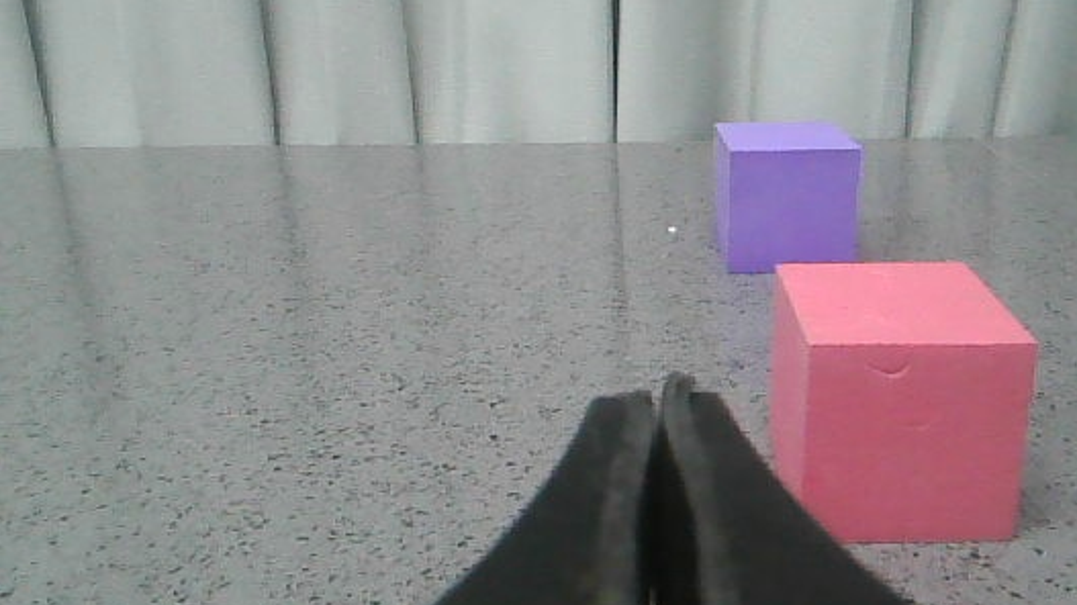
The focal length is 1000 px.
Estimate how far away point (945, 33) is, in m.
0.714
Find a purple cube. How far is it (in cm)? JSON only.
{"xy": [785, 176], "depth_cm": 45.7}
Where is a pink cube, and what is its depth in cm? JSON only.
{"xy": [904, 364], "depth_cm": 25.9}
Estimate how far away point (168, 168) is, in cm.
66.7
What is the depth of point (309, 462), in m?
0.319
